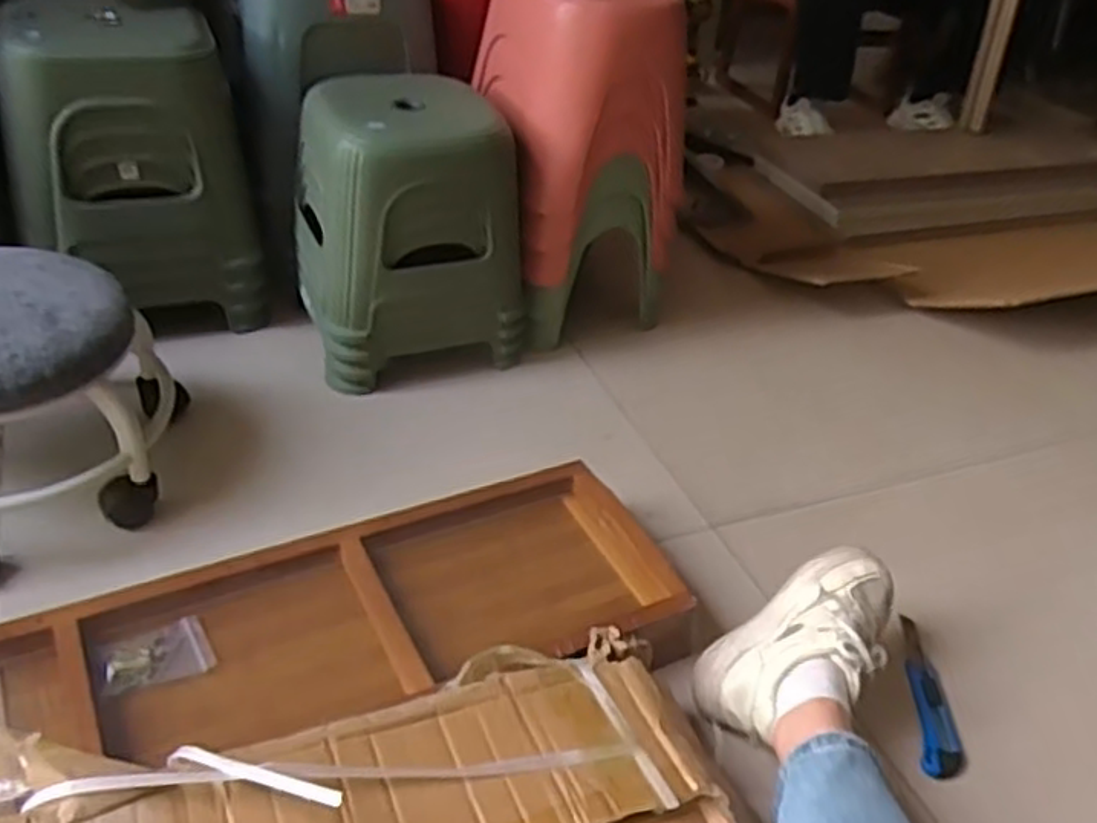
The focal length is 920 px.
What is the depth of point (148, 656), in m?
0.83
